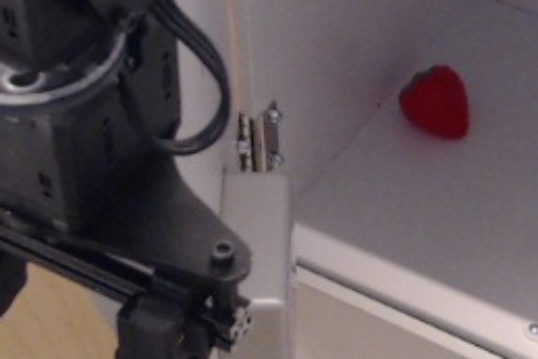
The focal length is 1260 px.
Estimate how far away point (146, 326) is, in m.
0.287
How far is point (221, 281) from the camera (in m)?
0.276
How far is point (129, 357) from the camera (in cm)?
30.0
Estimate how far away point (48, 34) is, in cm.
24.0
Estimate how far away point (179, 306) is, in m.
0.288
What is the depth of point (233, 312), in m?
0.293
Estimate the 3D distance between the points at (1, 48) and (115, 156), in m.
0.045
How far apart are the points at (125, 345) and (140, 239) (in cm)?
3.0
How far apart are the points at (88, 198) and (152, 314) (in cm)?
3.0
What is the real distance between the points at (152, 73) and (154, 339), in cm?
6.0
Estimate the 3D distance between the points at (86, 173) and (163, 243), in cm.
2.3
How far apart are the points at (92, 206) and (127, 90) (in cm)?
2.8
